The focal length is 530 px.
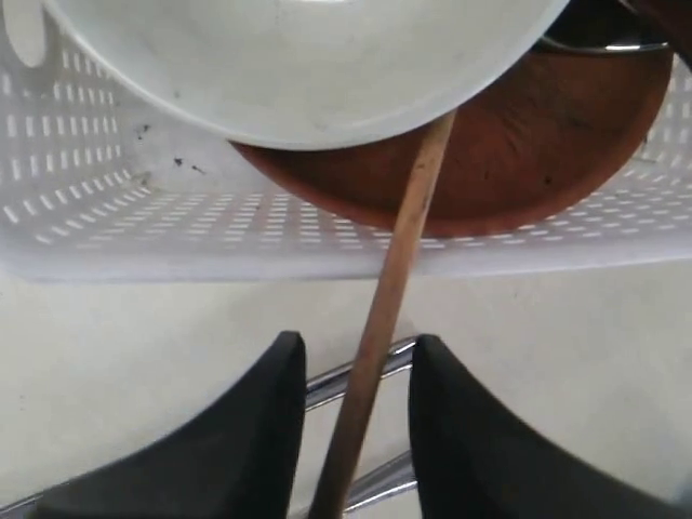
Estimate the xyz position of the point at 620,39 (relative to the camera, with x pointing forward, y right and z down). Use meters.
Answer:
(0.151, 0.077, -0.056)

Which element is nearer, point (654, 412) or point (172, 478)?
point (172, 478)

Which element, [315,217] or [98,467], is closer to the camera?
[315,217]

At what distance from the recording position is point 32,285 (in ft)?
0.64

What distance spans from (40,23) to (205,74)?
0.159 ft

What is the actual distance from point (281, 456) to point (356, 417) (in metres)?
0.02

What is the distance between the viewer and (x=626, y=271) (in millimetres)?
223

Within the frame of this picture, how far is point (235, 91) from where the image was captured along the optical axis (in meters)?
0.13

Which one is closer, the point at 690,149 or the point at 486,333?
the point at 690,149

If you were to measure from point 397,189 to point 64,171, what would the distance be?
8.7 centimetres

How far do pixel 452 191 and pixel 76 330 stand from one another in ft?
0.49

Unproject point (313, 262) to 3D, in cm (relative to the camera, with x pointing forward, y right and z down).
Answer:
(11.7, -0.7, 0.5)

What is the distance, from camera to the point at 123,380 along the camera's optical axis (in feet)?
0.67

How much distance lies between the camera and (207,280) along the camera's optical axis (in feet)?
0.38

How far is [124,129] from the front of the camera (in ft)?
0.61

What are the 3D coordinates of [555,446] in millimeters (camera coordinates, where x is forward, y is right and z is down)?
(75, 29, 29)

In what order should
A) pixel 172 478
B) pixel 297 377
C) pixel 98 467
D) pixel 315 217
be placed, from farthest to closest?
pixel 98 467 → pixel 315 217 → pixel 297 377 → pixel 172 478

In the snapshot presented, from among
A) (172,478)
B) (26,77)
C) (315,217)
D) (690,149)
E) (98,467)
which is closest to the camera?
(172,478)

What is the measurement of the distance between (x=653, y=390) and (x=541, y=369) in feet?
0.17

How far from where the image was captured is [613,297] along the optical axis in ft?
0.74

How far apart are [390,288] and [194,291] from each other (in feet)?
0.37

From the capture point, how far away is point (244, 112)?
4.85 inches

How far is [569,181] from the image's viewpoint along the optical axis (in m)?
0.14
